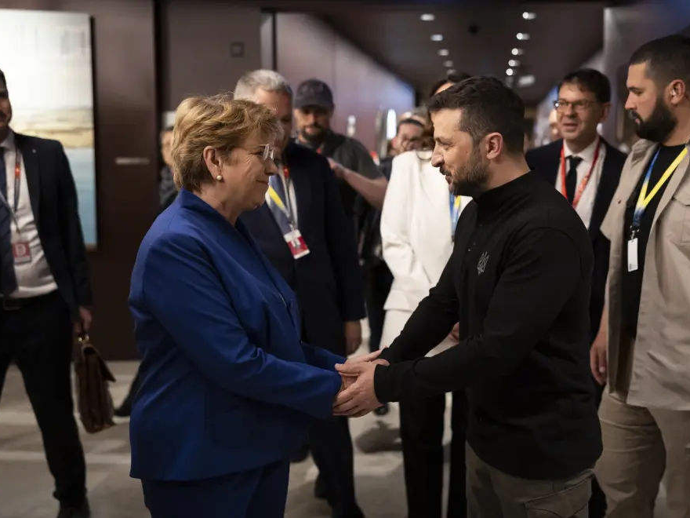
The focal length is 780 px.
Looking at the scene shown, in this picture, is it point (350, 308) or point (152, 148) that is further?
point (152, 148)

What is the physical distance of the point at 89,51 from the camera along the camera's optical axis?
218 inches

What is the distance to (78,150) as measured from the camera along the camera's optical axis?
570 cm

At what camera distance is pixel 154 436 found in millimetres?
1662

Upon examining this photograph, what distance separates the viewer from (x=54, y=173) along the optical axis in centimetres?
300

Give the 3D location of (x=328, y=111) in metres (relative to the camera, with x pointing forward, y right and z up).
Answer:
(3.92, -0.08, 0.74)

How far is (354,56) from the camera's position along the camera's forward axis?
1095 centimetres

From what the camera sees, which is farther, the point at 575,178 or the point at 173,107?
the point at 173,107

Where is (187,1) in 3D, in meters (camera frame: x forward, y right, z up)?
(5.96, -1.21, 1.98)

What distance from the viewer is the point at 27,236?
2934 mm

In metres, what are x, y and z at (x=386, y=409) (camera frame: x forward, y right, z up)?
(4.74, 0.25, -0.92)

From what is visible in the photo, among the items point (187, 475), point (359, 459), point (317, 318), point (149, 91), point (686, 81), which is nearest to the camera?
point (187, 475)

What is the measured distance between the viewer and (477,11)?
8.89 metres

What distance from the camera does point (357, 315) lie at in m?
3.13

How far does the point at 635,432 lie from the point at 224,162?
1.74 metres

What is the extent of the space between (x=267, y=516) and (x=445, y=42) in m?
10.4

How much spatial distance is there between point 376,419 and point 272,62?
345 centimetres

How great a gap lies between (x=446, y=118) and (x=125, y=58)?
4484 millimetres

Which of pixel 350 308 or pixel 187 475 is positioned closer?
pixel 187 475

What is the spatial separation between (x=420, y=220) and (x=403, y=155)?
0.30 m

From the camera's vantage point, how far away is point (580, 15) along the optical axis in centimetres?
920

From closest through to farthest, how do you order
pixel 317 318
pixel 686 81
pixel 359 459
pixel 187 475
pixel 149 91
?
pixel 187 475 → pixel 686 81 → pixel 317 318 → pixel 359 459 → pixel 149 91

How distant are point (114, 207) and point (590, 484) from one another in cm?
474
